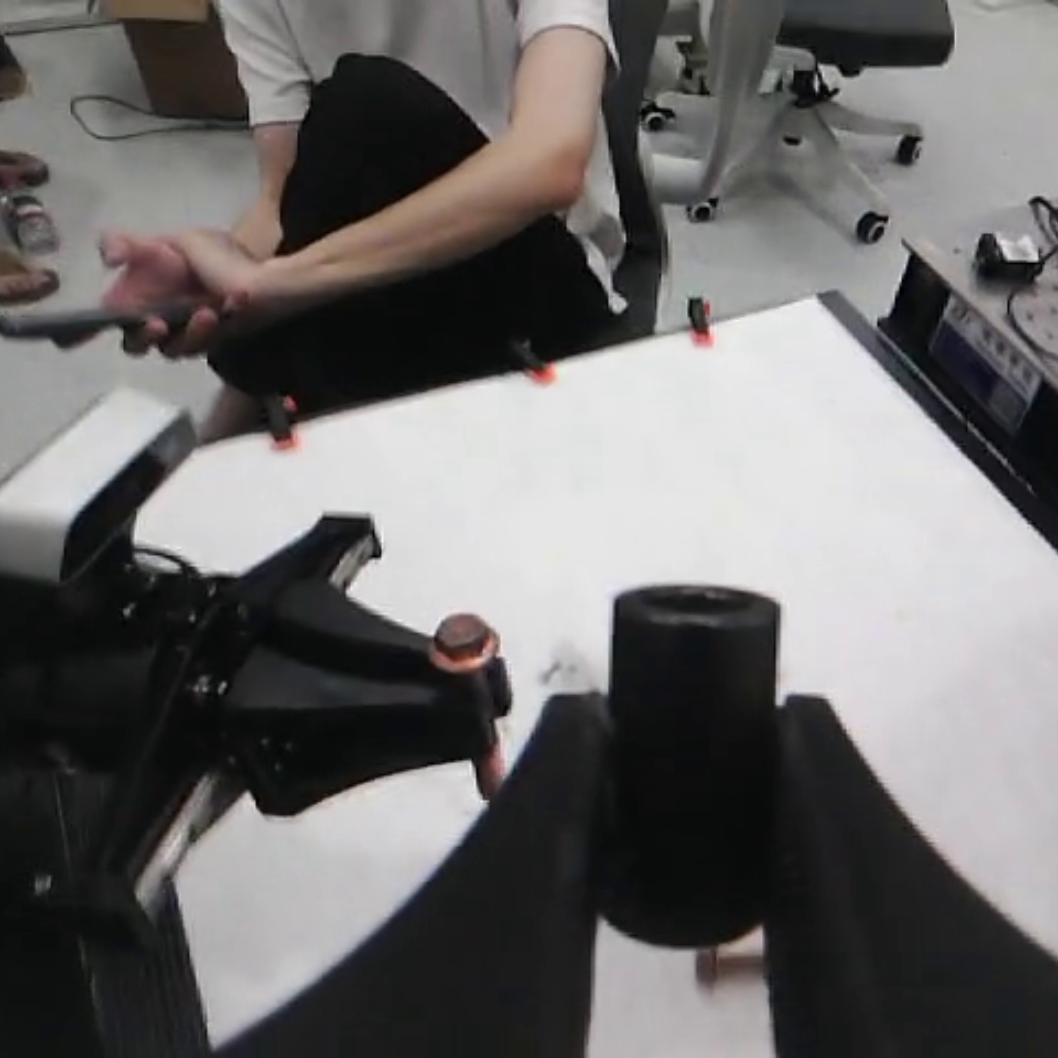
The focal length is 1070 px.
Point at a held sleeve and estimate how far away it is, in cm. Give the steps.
Location: (695, 664)
Edge pixels: (687, 946), (695, 587)
Apparent size = √((695 − 687)² + (946 − 587)²) = 359 px
Real size ≈ 3.5 cm
Distance from the camera = focal length × real size / apparent size = 1070 × 3.5 / 359 = 10.4 cm
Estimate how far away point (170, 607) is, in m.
0.313
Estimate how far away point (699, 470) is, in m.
0.796
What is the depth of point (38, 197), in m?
1.977
